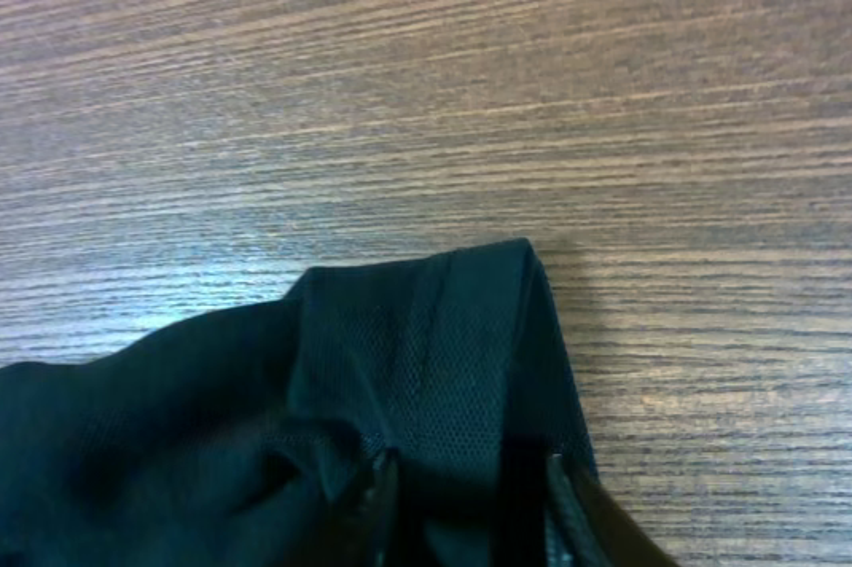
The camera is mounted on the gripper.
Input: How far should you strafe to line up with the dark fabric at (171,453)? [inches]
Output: I need to move sideways to line up with the dark fabric at (171,453), and the move is 2.8 inches to the left.
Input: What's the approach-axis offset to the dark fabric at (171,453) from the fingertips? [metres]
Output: Counting only the direction the gripper points, the dark fabric at (171,453) is ahead of the jaw tips by 0.019 metres.
